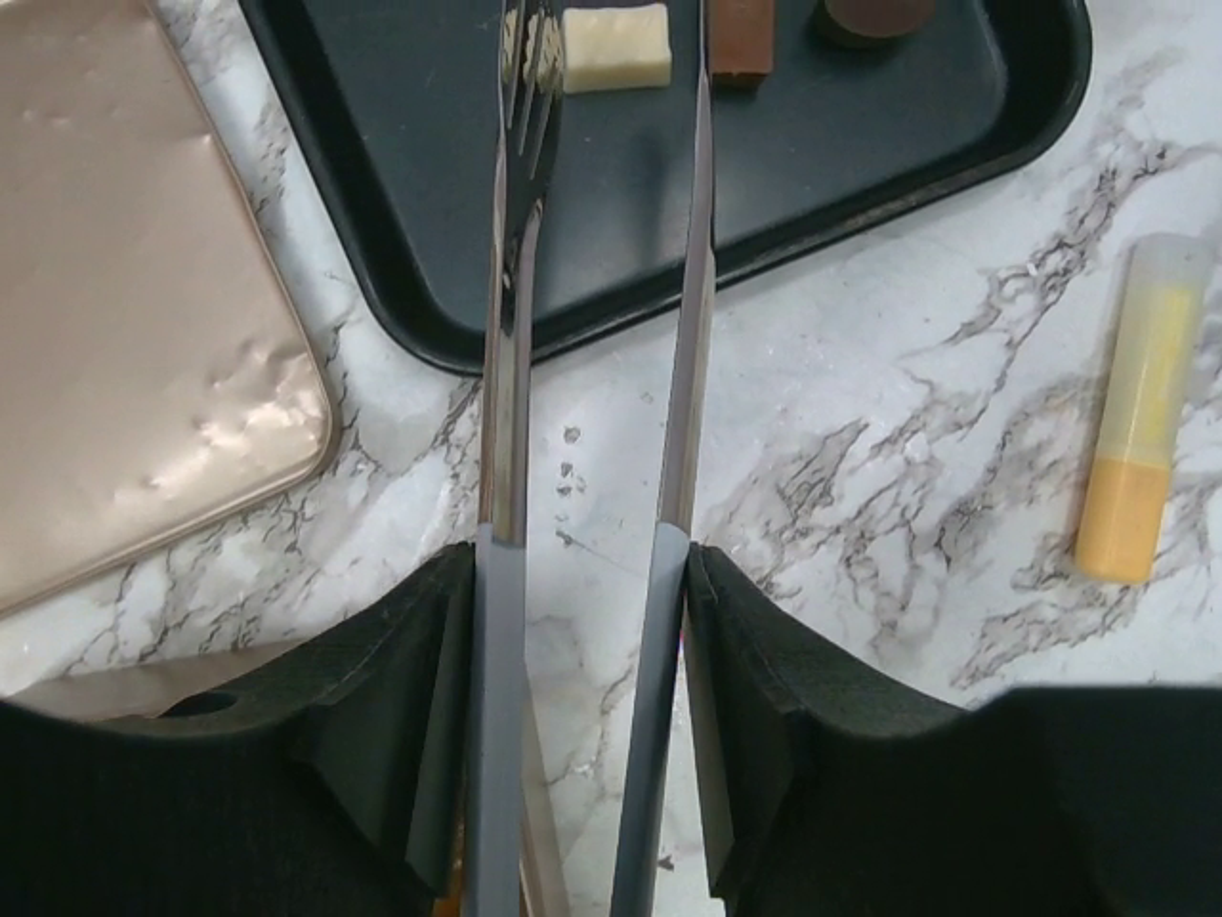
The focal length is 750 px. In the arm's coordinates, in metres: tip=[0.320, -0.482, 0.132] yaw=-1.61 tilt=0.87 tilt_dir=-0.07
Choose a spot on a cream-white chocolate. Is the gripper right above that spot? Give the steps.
Cream-white chocolate: at (617, 46)
Where the gripper would land: (584, 519)
Error right in the picture ≈ 0.010 m
Error up in the picture ≈ 0.152 m
Picture right, in the arm's axes = (cos(yaw), sin(yaw)) = (cos(-1.61), sin(-1.61)) = (-0.039, -0.999)
Picture up, in the arm's axes = (-sin(yaw), cos(yaw)) = (0.999, -0.039)
Move = error right × picture right + error up × picture up = 0.010 × (-0.039, -0.999) + 0.152 × (0.999, -0.039) = (0.151, -0.016) m
Target = tip + move = (0.320, -0.482) + (0.151, -0.016) = (0.471, -0.498) m
Length of the move = √(0.151² + (-0.016)²) = 0.152 m
Lined up (within 0.02 m)? 0.152 ≥ 0.02, so no
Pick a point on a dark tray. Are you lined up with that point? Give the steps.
Dark tray: at (850, 138)
Where the gripper would land: (584, 519)
Error right in the picture ≈ 0.090 m
Error up in the picture ≈ 0.131 m
Picture right, in the arm's axes = (cos(yaw), sin(yaw)) = (cos(-1.61), sin(-1.61)) = (-0.039, -0.999)
Picture up, in the arm's axes = (-sin(yaw), cos(yaw)) = (0.999, -0.039)
Move = error right × picture right + error up × picture up = 0.090 × (-0.039, -0.999) + 0.131 × (0.999, -0.039) = (0.127, -0.095) m
Target = tip + move = (0.320, -0.482) + (0.127, -0.095) = (0.447, -0.577) m
Length of the move = √(0.127² + (-0.095)²) = 0.159 m
Lined up (within 0.02 m)? 0.159 ≥ 0.02, so no
